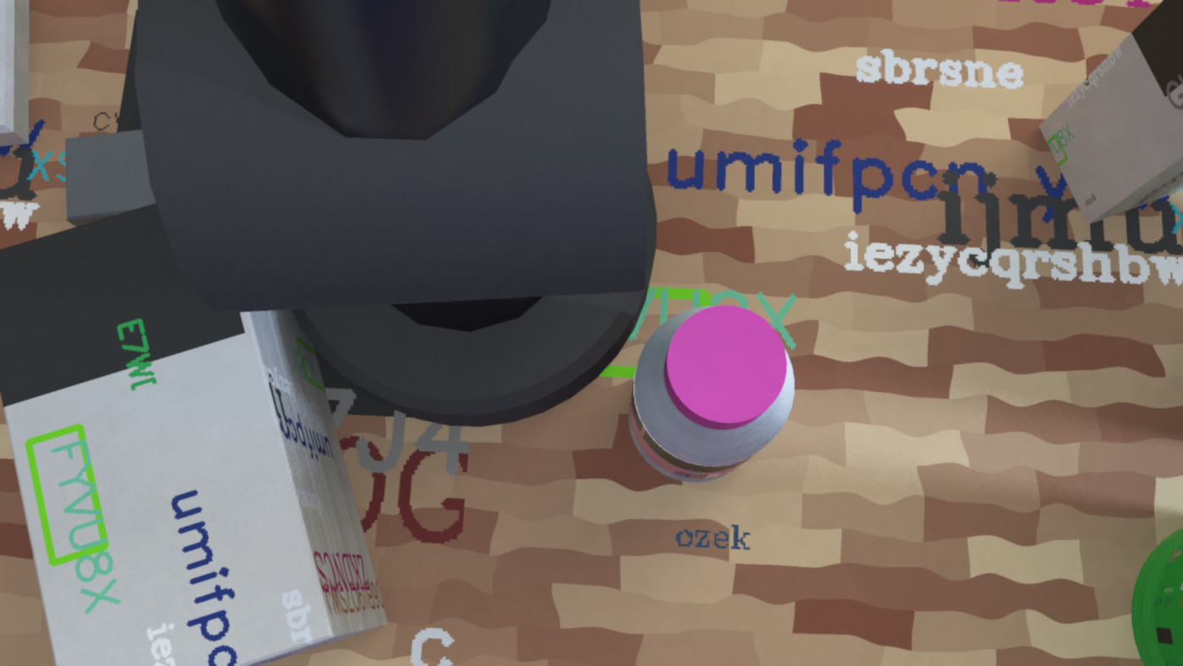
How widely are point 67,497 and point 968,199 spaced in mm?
297

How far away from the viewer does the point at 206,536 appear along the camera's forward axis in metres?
0.275

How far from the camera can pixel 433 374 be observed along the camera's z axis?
324 millimetres

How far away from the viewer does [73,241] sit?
0.292m

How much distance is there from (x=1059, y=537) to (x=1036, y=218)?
0.357 ft

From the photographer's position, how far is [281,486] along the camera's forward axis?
0.277m

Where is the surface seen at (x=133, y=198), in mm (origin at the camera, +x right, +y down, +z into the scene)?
(-149, -44, 348)

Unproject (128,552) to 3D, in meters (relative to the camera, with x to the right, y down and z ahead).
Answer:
(-0.119, 0.056, 0.274)

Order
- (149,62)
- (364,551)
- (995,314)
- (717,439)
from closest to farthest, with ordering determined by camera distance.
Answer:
(149,62)
(717,439)
(364,551)
(995,314)

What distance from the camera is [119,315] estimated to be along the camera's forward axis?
0.943 ft

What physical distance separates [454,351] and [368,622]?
0.084m

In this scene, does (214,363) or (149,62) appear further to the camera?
(214,363)

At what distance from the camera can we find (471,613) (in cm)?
34.3

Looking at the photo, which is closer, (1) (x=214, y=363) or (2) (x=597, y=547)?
(1) (x=214, y=363)

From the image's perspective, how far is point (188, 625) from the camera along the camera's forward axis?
27.0cm

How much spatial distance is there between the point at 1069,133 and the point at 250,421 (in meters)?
0.278

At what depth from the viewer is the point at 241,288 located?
23.6 centimetres

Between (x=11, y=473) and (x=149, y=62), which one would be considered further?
(x=11, y=473)

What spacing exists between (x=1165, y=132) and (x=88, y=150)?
13.21 inches

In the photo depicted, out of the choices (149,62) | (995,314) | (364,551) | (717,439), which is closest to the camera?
(149,62)

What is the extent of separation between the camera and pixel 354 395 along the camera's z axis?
14.10 inches

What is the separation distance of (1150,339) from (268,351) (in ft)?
0.938

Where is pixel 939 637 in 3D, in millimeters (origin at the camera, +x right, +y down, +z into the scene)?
(111, 97, 340)
